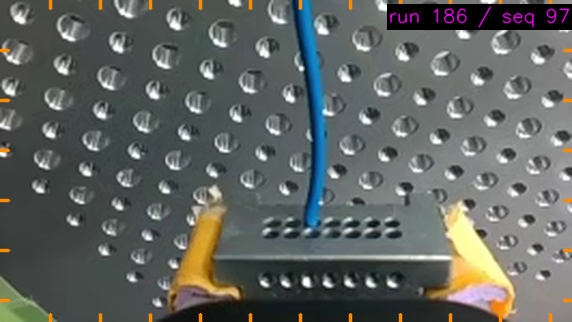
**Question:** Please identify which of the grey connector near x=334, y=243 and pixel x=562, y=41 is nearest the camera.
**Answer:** grey connector near x=334, y=243

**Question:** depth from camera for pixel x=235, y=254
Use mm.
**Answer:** 113

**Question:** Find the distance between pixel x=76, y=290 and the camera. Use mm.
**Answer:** 286

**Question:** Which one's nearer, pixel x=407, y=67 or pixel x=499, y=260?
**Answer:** pixel x=407, y=67

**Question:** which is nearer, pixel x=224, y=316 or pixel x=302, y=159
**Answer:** pixel x=224, y=316

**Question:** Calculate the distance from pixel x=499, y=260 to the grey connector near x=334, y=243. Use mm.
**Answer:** 189

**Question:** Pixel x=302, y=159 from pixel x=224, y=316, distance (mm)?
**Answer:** 157

